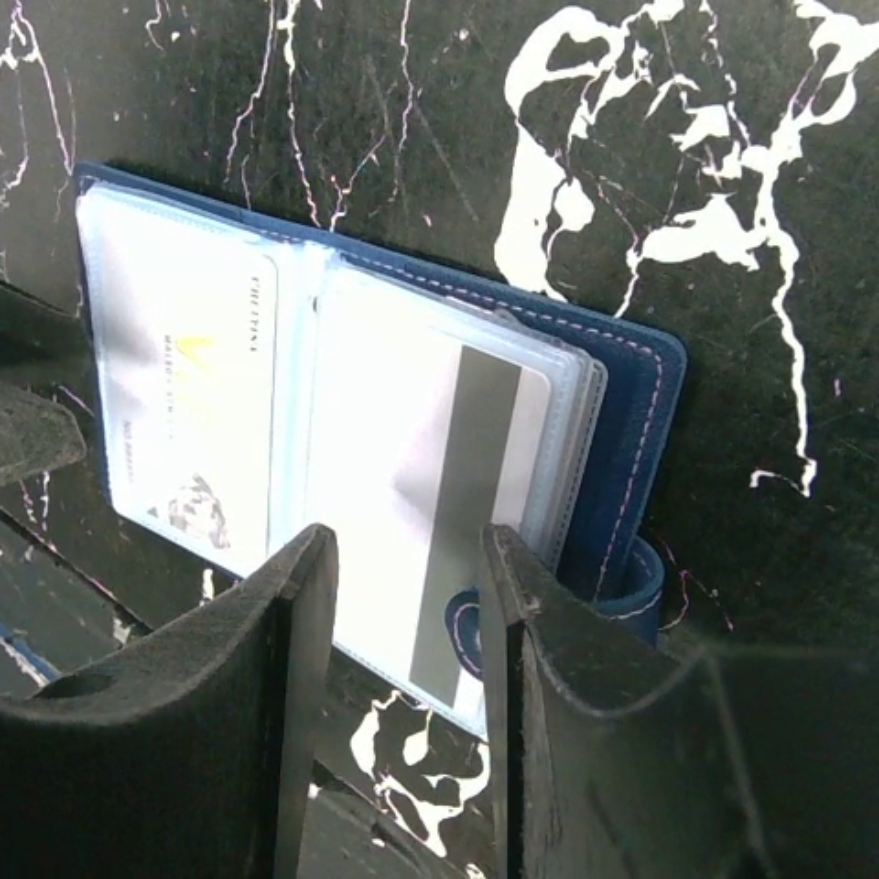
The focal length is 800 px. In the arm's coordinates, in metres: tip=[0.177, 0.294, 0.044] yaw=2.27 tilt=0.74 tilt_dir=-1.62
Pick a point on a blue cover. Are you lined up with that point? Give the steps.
Blue cover: at (640, 352)
Where the gripper would land if lowered vertically: (446, 510)
Gap right in the picture ≈ 0.032 m
Gap up in the picture ≈ 0.035 m
Picture right, in the arm's axes = (cos(yaw), sin(yaw)) = (cos(2.27), sin(2.27)) = (-0.644, 0.765)
Picture up, in the arm's axes = (-sin(yaw), cos(yaw)) = (-0.765, -0.644)
Move = gap right · picture right + gap up · picture up = 0.032 · (-0.644, 0.765) + 0.035 · (-0.765, -0.644) = (-0.047, 0.002) m
Goal = tip + move = (0.177, 0.294) + (-0.047, 0.002) = (0.130, 0.296) m
Length of the move = √((-0.047)² + 0.002²) = 0.047 m
Lined up (within 0.02 m)? 0.047 ≥ 0.02, so no
